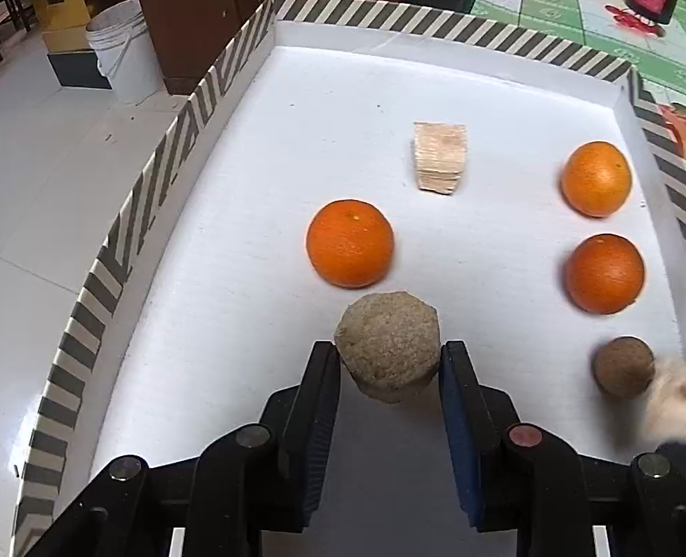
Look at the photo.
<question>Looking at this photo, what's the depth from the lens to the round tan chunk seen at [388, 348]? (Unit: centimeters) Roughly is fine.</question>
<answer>11 centimeters.</answer>
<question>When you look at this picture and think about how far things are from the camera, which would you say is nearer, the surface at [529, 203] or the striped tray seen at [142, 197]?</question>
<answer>The striped tray seen at [142, 197].</answer>
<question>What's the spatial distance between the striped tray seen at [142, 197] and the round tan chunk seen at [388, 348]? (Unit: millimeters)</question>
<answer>96 millimeters.</answer>
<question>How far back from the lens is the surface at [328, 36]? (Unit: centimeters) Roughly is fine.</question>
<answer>22 centimeters.</answer>
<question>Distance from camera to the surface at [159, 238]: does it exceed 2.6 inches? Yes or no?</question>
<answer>Yes.</answer>
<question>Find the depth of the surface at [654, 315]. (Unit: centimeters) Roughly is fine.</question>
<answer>15 centimeters.</answer>
